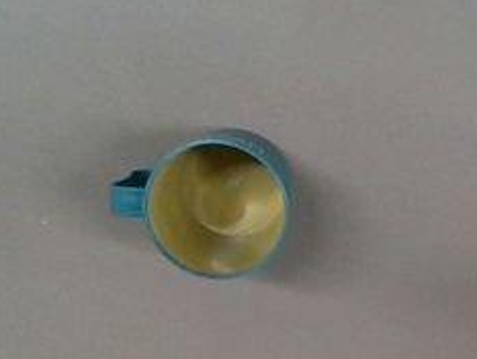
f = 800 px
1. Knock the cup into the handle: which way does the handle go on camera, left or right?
Left
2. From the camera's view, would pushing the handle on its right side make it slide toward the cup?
No
